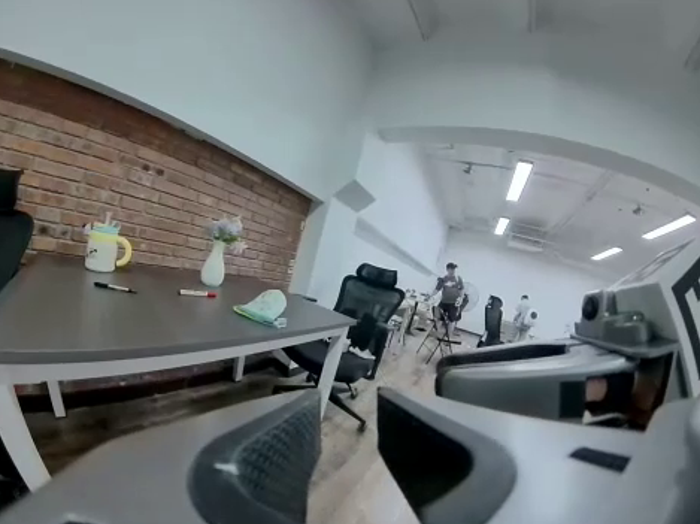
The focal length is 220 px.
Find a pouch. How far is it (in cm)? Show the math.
Location: (263, 303)
Edge pixels: (233, 308), (285, 308)
Size in the image = 285 - 233 = 52 px
Actual size ~ 17.6 cm
Depth = focal length * actual size / size in the image = 220 * 17.6 / 52 = 74.5 cm
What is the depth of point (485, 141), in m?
1.34
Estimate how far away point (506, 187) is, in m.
3.33
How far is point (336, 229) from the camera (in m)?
1.78
